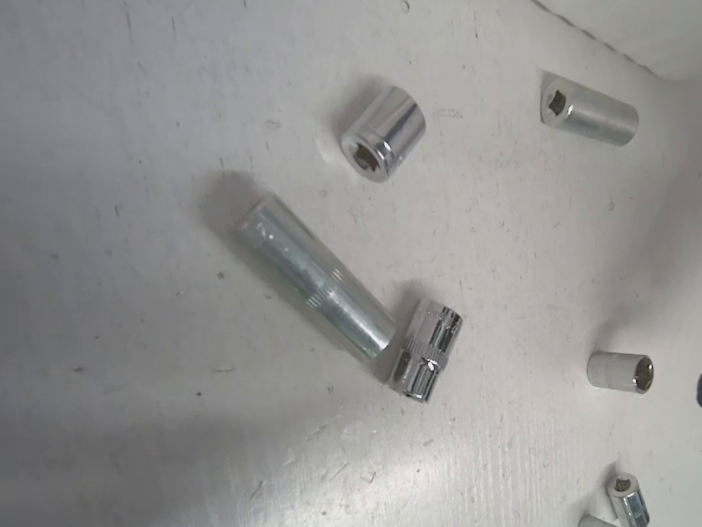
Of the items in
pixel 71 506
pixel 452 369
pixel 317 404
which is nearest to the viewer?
pixel 71 506

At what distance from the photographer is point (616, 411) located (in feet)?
0.65

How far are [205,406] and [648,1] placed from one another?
7.68 inches

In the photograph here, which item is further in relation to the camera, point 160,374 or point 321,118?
point 321,118

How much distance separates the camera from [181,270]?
0.407 feet

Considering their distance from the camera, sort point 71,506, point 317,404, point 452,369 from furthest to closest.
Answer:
point 452,369 > point 317,404 > point 71,506

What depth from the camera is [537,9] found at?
0.603 ft

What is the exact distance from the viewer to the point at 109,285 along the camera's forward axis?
118 millimetres

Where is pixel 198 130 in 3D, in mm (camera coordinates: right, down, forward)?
(-36, -30, 128)

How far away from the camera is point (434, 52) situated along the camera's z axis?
0.532 ft

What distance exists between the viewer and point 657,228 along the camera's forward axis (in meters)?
0.22

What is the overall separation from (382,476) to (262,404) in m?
0.05

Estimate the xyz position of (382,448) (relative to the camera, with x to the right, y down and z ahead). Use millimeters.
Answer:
(11, 59, 144)

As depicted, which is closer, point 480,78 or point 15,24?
point 15,24

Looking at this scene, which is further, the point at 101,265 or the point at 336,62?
the point at 336,62

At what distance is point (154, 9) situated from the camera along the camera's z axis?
12.7 cm

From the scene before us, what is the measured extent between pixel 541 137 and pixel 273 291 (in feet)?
0.42

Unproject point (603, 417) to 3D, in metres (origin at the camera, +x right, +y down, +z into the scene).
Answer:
(0.126, 0.072, 0.195)

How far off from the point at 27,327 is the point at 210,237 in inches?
1.62

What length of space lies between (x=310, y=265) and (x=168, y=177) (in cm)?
3.9

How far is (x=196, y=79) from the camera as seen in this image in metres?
0.13

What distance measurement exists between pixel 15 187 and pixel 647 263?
0.829ft

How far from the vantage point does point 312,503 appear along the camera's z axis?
13.3 centimetres
